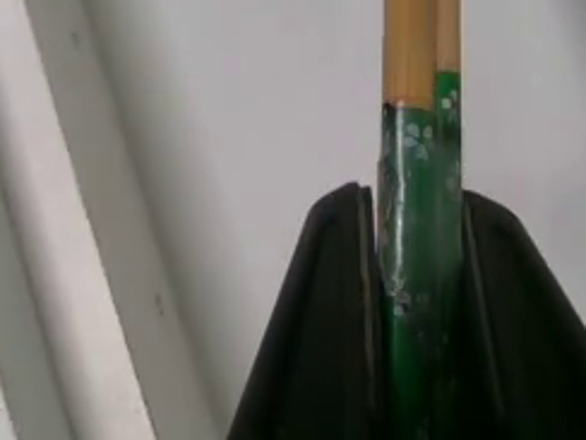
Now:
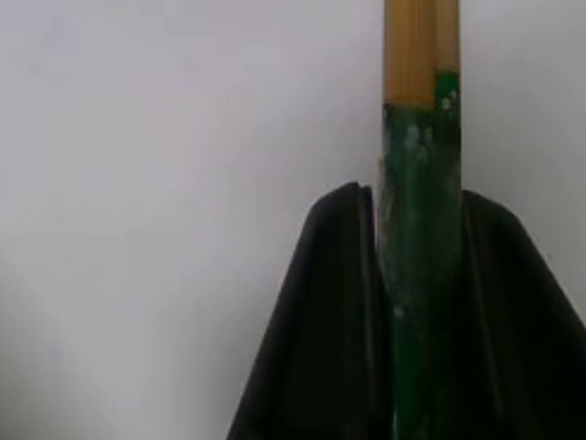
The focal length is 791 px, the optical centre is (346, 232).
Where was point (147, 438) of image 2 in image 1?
hidden
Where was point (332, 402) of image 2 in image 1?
on the gripper
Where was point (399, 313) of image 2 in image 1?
on the gripper
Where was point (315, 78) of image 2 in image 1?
hidden
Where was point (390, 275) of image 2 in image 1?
on the gripper
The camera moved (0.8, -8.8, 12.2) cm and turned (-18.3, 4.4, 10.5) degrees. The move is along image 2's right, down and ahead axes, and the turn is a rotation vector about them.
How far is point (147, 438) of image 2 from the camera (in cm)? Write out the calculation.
Same point in image 1: hidden, so can't triangulate
Estimated depth ≈ 20.7 cm
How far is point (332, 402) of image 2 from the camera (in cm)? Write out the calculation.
Same point in image 1: it moves with the camera, so can't triangulate
Estimated depth ≈ 8.7 cm
